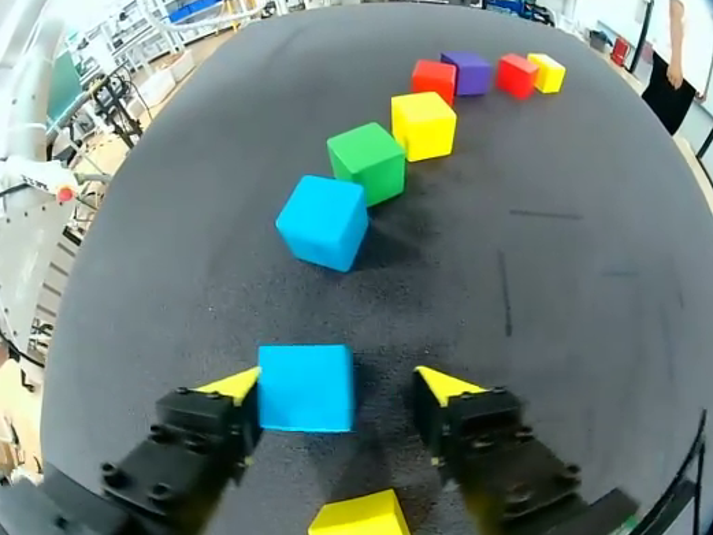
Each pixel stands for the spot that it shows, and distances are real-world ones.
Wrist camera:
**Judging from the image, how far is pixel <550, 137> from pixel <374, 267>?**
About 6.9 inches

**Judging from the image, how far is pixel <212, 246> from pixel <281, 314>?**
About 2.4 inches

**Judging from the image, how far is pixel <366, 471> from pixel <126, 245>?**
About 8.3 inches

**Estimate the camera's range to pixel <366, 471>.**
About 3.8 inches

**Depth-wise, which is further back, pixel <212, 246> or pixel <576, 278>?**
Pixel <212, 246>

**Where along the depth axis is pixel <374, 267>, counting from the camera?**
About 5.4 inches

